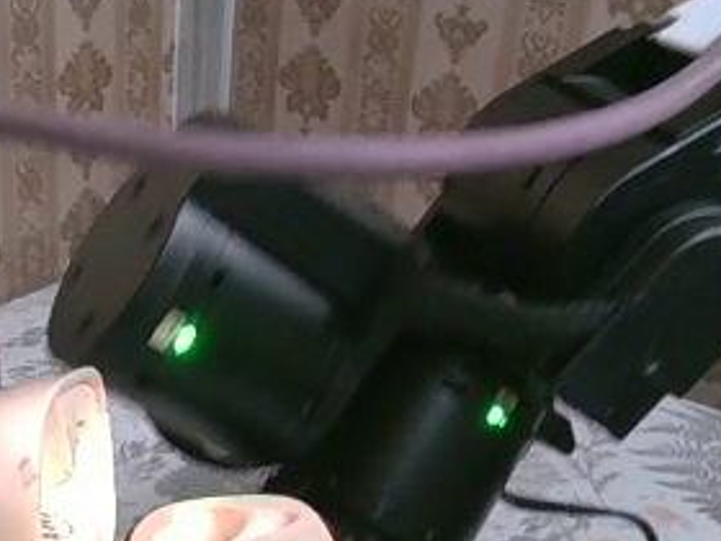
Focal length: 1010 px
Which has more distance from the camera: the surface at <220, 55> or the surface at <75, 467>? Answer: the surface at <220, 55>
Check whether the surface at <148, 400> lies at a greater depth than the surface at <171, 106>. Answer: no
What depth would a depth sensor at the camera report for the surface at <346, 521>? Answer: around 0.247m
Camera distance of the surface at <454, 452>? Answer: around 0.250m
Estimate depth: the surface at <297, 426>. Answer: around 0.229m
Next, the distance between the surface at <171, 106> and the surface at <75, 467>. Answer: around 0.951m
